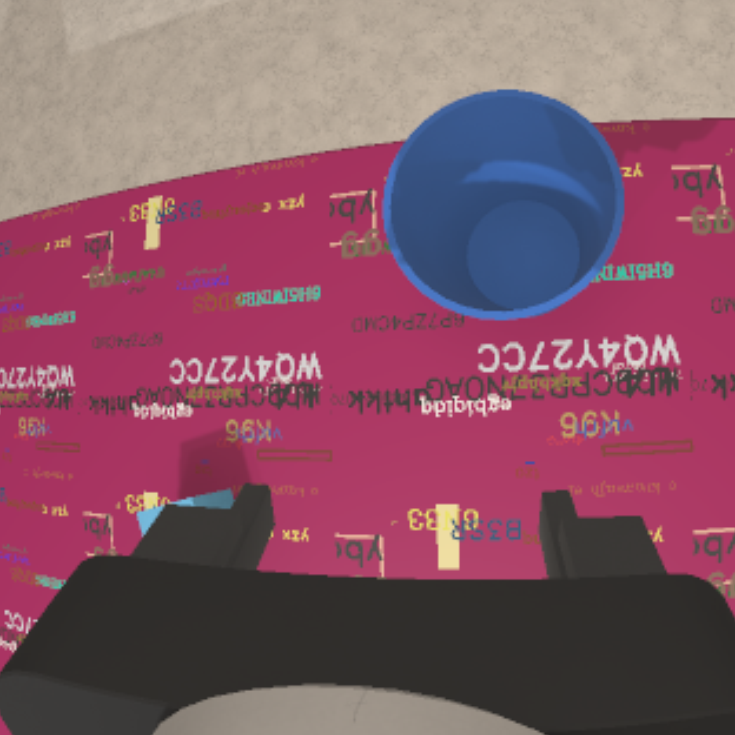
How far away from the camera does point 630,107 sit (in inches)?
44.60

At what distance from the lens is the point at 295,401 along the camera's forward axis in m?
0.336

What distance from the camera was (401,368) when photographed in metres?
0.318

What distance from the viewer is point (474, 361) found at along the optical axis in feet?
1.003

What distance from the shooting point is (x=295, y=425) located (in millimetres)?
335

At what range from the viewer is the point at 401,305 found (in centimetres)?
32.0

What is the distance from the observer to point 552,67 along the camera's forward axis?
3.904 ft

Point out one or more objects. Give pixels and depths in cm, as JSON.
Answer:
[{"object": "cup", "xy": [502, 206], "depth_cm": 30.1}]

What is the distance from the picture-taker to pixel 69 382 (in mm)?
392
